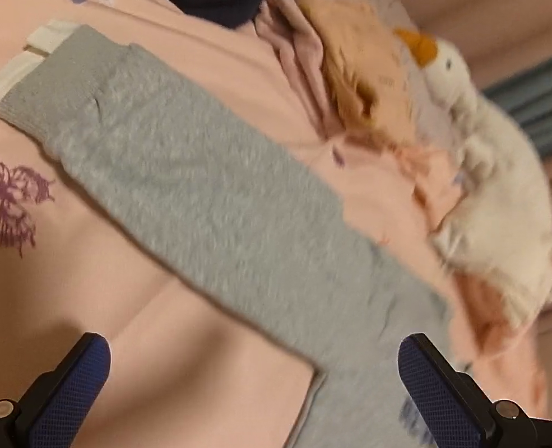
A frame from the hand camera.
The point at 81,253 — depth? Give it in cm. Round it. 13 cm
What distance is the point at 365,290 from the camera at? Give it in cm. Round it. 29 cm
Check the photo: how much farther is the white plush goose at 499,182 than the point at 251,63? Give it in cm. Round it. 28 cm
Depth estimate for the point at 51,242, please. Give it in cm. Round it. 13 cm
What's the camera depth reading for the point at 392,280? Give it in cm. Round it. 34 cm
Please report the distance between the lens and the point at 301,267. Give it in cm. Round it. 24 cm
Let me check the distance from the point at 301,267 to the white plush goose at 499,182. Give it in cm. Round it. 55 cm
Less than 210 cm between the lens and the point at 469,57? yes
